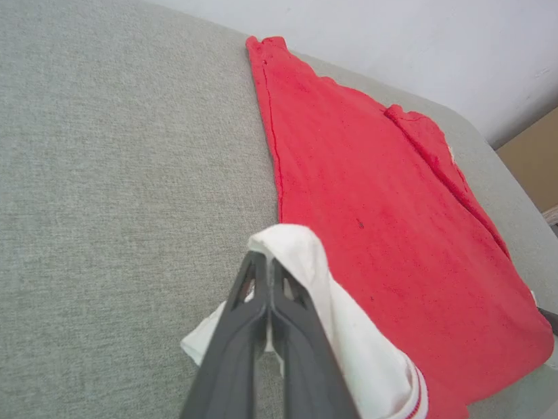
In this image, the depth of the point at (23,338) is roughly 13.7cm.
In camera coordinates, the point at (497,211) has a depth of 45.2cm.
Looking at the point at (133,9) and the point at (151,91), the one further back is the point at (133,9).
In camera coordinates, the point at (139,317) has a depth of 16.2cm.
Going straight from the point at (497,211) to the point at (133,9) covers 49.4cm.
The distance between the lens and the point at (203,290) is 18.4cm.
